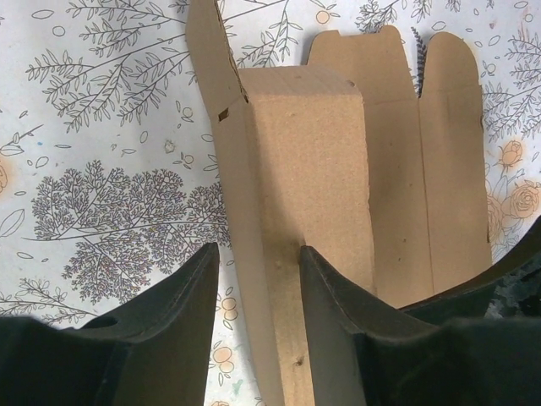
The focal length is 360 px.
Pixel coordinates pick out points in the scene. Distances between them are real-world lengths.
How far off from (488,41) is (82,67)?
269 mm

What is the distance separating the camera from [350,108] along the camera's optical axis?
0.148m

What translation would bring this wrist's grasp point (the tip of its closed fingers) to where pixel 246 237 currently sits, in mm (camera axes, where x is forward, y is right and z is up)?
(28, -8, 4)

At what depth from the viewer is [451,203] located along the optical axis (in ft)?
0.877

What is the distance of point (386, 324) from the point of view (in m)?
0.073

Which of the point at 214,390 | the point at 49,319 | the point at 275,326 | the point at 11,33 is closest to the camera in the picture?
the point at 275,326

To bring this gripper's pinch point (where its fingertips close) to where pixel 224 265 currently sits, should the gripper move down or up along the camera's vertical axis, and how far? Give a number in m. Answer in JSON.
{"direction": "down", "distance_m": 0.020}

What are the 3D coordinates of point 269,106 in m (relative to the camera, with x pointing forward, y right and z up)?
(0.140, -0.001, 0.037)

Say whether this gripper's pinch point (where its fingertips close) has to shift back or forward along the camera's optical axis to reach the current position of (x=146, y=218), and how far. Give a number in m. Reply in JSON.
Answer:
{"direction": "forward", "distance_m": 0.075}

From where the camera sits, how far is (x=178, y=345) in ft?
0.256

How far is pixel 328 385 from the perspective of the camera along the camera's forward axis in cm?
8.6

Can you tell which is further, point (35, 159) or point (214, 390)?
point (214, 390)

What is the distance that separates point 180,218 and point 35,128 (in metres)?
0.097

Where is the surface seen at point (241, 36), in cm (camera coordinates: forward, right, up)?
(22.3, -1.8, 10.2)

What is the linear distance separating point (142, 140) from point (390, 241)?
7.06 inches

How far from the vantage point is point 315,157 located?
147mm

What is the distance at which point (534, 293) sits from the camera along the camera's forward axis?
0.549 ft

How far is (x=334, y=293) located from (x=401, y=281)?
190 millimetres

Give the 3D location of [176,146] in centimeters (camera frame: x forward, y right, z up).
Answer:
(22.3, -5.8, 3.4)

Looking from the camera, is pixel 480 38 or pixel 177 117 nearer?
pixel 177 117

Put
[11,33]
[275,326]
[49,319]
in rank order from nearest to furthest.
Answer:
[275,326] → [11,33] → [49,319]

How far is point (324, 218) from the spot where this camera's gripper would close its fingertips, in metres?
0.030

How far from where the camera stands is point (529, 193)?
28.1 cm

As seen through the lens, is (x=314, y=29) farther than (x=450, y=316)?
Yes

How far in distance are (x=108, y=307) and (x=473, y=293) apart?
20.6cm

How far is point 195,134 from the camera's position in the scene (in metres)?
0.224

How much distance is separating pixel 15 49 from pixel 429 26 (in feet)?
0.841
